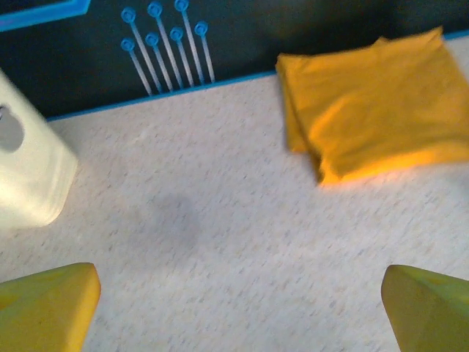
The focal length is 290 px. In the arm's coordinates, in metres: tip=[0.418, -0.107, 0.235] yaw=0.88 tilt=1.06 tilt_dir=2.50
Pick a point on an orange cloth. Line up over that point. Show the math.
Orange cloth: at (379, 108)
Where the gripper would land: (259, 336)
Error right in the picture ≈ 0.170 m
Error up in the picture ≈ 0.264 m
Picture right, in the arm's axes = (cos(yaw), sin(yaw)) = (cos(0.88), sin(0.88)) = (0.637, 0.771)
Picture up, in the arm's axes = (-sin(yaw), cos(yaw)) = (-0.771, 0.637)
Move = error right × picture right + error up × picture up = 0.170 × (0.637, 0.771) + 0.264 × (-0.771, 0.637) = (-0.095, 0.299) m
New position = tip + move = (0.418, -0.107) + (-0.095, 0.299) = (0.323, 0.192) m
Length of the move = √((-0.095)² + 0.299²) = 0.314 m
Lined up before the move (within 0.02 m)? 0.314 ≥ 0.02, so no
